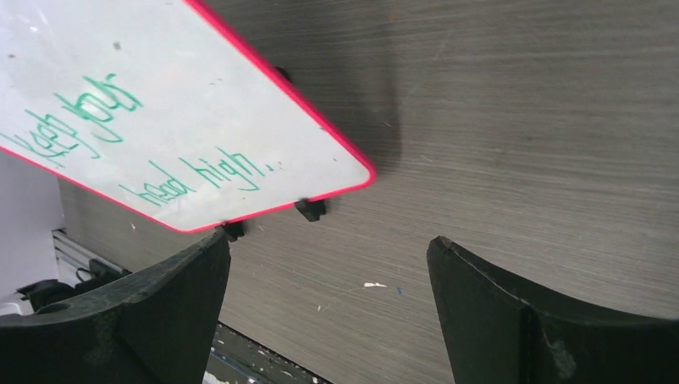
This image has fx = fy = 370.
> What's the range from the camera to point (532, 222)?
29.1 cm
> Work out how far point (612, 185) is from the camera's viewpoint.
25.7 cm
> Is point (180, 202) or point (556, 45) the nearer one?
Point (556, 45)
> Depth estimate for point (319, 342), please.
44.6 cm
